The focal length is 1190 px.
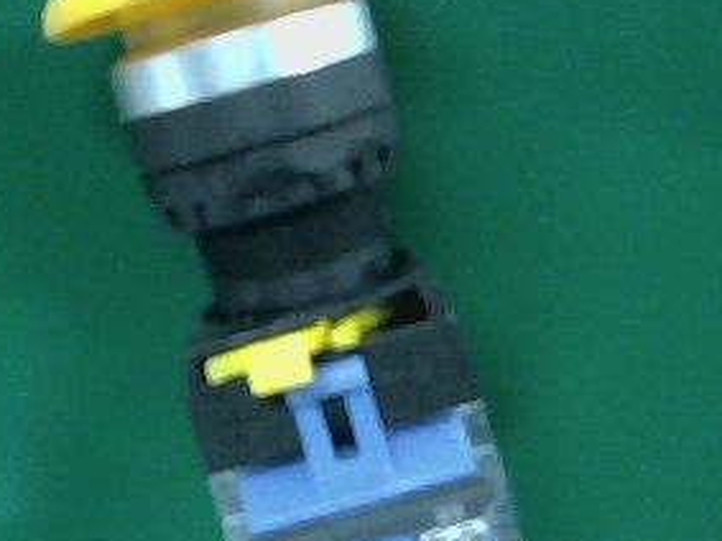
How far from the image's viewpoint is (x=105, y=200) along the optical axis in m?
0.144

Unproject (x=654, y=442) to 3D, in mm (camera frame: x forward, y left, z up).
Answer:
(154, -37, -22)

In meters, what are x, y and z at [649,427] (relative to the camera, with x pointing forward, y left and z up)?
(0.154, -0.036, -0.020)

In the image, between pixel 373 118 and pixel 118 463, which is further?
pixel 118 463

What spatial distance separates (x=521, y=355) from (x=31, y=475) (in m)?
0.064

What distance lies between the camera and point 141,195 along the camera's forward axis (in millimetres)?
144

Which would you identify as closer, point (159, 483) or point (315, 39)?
point (315, 39)

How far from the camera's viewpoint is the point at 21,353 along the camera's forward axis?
0.147m

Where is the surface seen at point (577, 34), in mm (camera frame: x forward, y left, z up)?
(145, -26, 28)

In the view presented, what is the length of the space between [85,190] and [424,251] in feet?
0.140

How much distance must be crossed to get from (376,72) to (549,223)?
36 mm

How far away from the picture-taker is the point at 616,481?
0.508 feet

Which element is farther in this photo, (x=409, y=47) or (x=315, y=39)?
(x=409, y=47)

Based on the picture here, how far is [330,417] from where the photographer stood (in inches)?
4.92

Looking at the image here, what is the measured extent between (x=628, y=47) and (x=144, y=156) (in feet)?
0.200

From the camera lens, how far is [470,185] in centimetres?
14.7

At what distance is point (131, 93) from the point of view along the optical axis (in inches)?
4.71

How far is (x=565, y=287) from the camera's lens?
0.150 metres

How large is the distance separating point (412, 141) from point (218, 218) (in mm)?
35

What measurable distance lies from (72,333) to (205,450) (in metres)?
0.031

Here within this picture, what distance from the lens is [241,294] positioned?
125 millimetres
